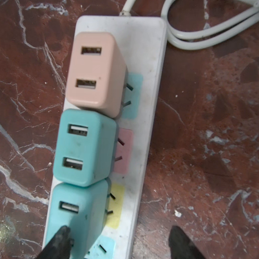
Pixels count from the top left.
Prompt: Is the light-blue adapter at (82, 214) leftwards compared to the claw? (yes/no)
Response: Yes.

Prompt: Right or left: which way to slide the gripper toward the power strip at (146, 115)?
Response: Right.

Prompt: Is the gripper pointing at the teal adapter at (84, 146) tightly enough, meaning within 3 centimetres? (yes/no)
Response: No.

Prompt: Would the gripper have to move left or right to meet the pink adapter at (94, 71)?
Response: Left.

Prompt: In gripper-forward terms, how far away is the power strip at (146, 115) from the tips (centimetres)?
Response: 6.5 centimetres.

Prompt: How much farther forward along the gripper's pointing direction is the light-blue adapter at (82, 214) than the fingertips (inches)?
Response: 0.3 inches.

